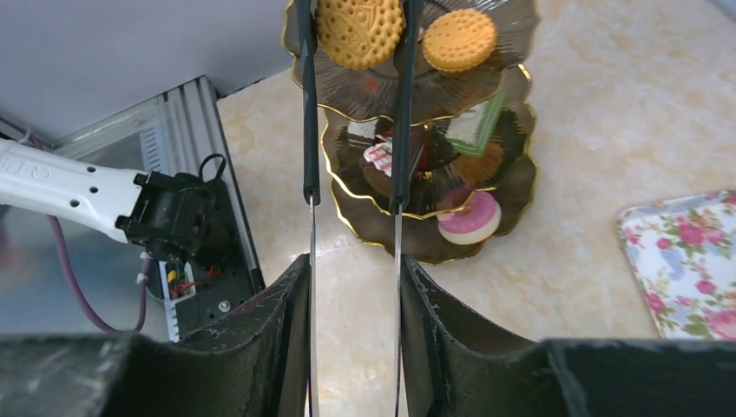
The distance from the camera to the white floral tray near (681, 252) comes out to 39.7 centimeters.
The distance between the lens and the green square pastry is 32.2 centimeters.
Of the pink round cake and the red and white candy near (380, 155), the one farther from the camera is the pink round cake.
